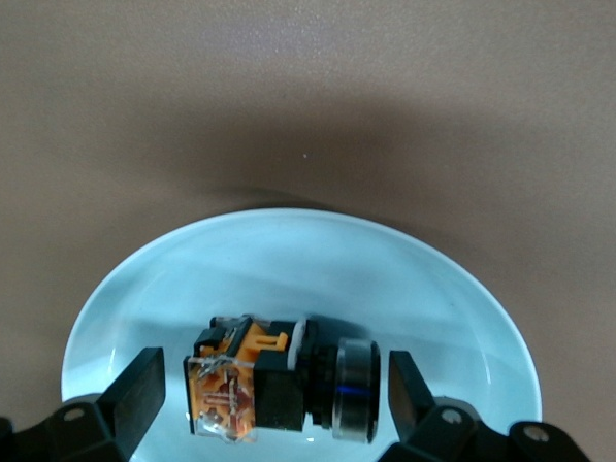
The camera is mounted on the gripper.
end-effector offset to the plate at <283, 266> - 0.2 cm to the right; 4.3 cm up; 1.2 cm back
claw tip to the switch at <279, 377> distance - 3.2 cm
